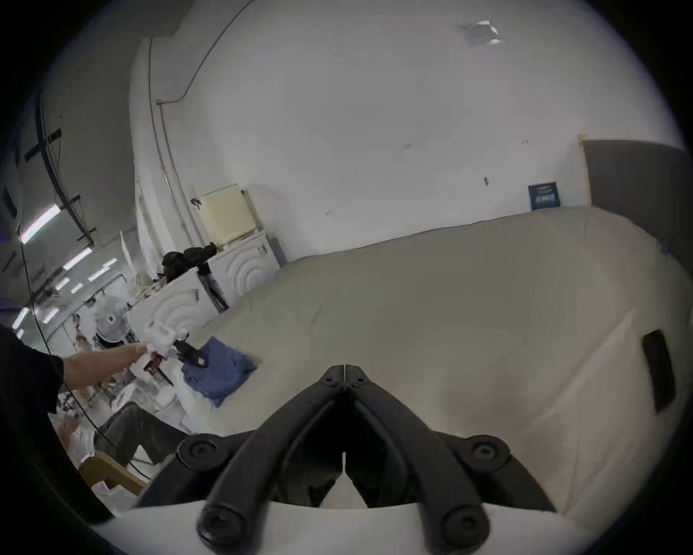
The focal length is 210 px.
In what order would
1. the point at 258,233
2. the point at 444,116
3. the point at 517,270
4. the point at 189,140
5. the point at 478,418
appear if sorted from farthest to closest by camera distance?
the point at 189,140, the point at 258,233, the point at 444,116, the point at 517,270, the point at 478,418

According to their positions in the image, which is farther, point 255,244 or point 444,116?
point 255,244

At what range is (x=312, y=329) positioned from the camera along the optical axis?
56.6cm

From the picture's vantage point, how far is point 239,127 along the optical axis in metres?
1.296

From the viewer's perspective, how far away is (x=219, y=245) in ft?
4.810

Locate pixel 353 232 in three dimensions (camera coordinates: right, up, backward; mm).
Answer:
(47, 297, -1324)

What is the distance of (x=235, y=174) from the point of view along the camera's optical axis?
5.232 ft

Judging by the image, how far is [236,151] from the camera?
4.739 ft

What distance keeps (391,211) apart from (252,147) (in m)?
1.267

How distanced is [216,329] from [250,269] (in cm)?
64.9

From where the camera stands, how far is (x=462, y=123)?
70.2 cm

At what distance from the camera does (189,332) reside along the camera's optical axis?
1007mm

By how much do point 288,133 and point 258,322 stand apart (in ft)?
4.085

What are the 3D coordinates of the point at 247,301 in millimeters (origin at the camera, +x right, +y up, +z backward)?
(-576, -139, -1094)

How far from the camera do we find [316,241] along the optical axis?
4.986 feet

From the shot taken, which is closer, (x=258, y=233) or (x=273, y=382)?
(x=273, y=382)

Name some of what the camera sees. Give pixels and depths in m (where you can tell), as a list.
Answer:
- seated person [131,433]
- shirt [217,369]: 0.499 m

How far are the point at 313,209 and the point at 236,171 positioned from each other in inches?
37.58
